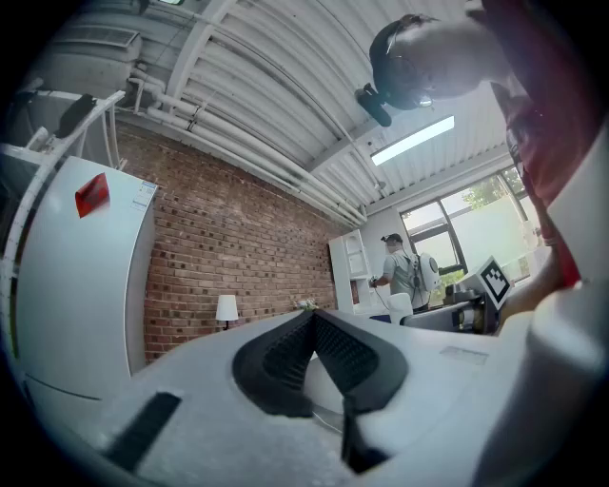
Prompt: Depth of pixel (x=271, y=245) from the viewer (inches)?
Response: roughly 61.1in

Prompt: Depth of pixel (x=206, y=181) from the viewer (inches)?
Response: roughly 46.9in

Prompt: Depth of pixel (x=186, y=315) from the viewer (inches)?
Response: roughly 30.8in

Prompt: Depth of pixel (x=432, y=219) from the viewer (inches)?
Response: roughly 97.6in

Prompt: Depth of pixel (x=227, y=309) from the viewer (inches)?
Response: roughly 33.6in

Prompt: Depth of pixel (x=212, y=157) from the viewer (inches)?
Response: roughly 51.1in

